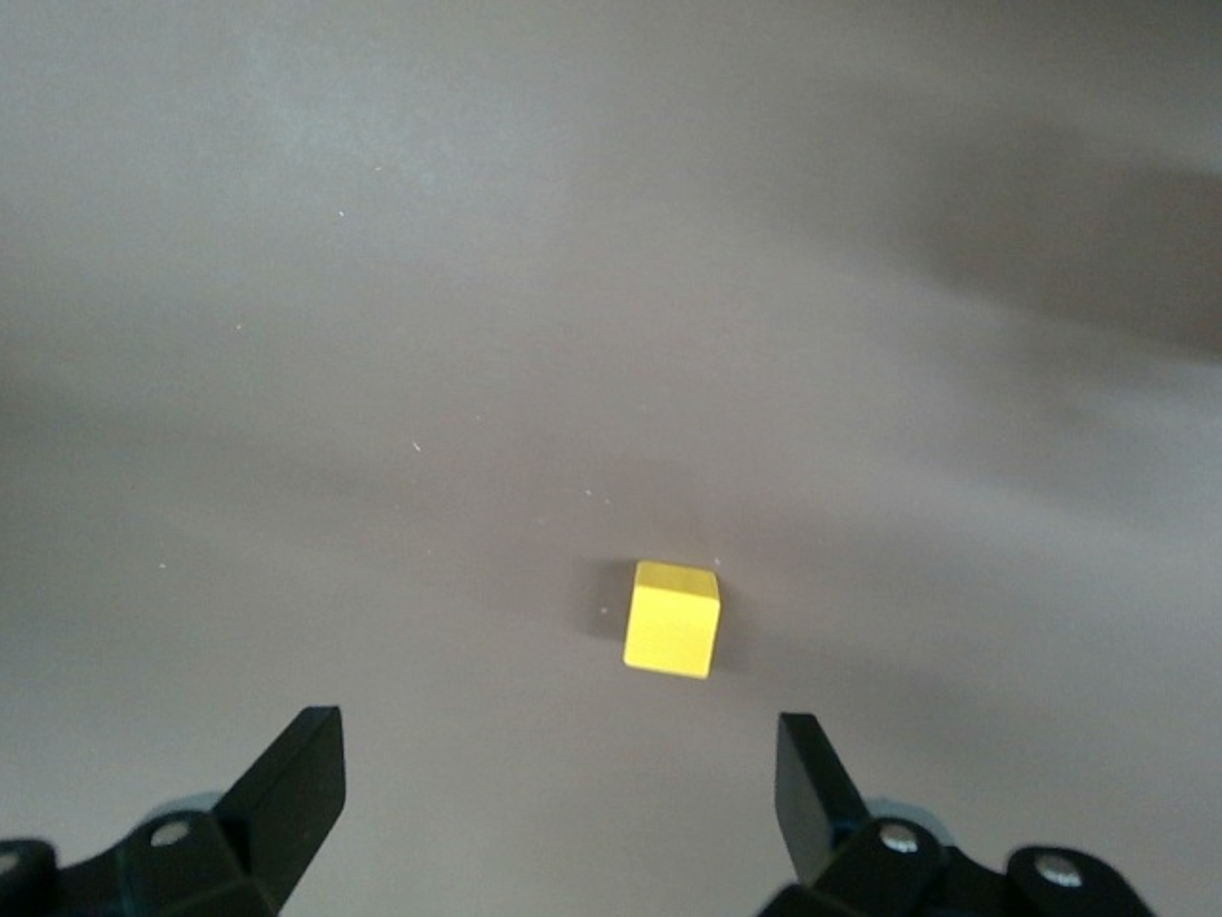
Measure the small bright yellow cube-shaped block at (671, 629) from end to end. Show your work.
Physical size: about 6.3 cm
Opposite edges: (665, 670), (682, 567)
Size in the image = sqrt((682 - 665)^2 + (670 - 567)^2) = 104 px
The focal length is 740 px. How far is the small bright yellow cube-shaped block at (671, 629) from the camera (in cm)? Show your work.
Depth = focal length * physical size / size in the image = 740 * 6.3 / 104 = 44.8 cm
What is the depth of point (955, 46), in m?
0.395
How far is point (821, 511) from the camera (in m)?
0.451
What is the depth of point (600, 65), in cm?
40.9
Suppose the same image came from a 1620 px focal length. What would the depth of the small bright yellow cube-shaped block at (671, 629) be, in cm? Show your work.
Depth = focal length * physical size / size in the image = 1620 * 6.3 / 104 = 98.1 cm
